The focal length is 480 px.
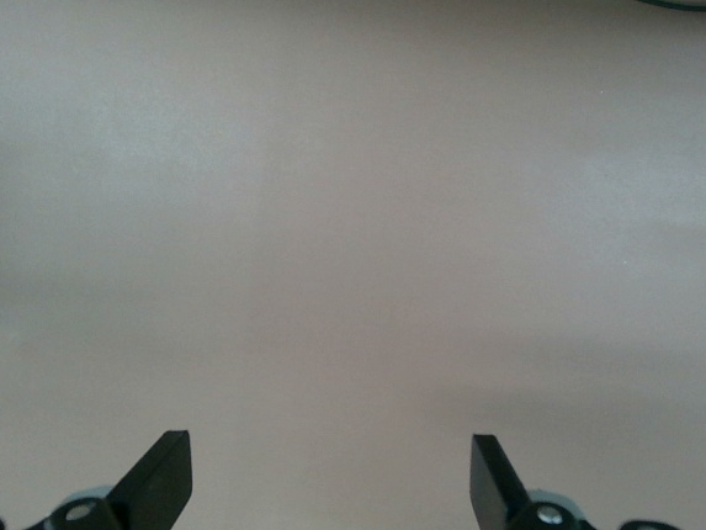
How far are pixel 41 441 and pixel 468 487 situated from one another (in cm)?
51.9

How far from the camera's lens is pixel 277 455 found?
56.9 centimetres

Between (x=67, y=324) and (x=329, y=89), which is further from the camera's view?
(x=67, y=324)

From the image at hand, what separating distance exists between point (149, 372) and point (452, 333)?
0.360 m

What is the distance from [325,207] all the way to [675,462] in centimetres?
51.1

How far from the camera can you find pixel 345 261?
54.7cm

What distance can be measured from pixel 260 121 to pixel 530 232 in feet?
1.078

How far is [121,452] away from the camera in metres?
0.578

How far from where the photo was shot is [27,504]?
1.930ft

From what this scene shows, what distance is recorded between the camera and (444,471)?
56.1cm

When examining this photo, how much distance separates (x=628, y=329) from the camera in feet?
1.763

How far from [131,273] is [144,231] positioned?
52 millimetres

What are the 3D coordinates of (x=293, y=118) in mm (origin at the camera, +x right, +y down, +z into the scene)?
(-66, -163, 537)

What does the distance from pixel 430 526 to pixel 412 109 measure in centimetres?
49.3

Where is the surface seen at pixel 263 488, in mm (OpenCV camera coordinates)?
(-108, 270, 573)

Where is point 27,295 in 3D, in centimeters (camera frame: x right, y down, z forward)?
(-38.2, 3.6, 56.7)

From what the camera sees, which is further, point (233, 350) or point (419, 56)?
point (233, 350)

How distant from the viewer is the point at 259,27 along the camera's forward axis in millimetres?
531

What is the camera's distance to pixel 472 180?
0.533 m

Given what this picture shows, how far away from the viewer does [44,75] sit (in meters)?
0.546

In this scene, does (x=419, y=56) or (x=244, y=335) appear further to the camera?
(x=244, y=335)
